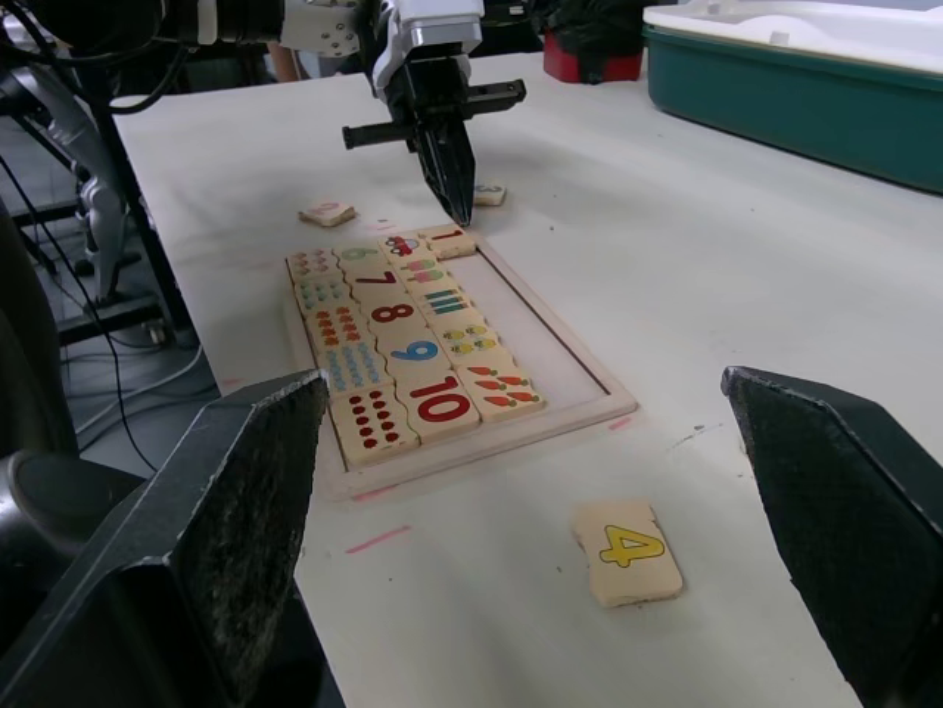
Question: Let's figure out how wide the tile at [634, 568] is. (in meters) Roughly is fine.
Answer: Maybe 0.03 meters.

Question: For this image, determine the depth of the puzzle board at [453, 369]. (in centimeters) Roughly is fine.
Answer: 26 centimeters or so.

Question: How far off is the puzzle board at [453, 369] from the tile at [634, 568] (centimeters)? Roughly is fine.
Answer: About 12 centimeters, straight-line.

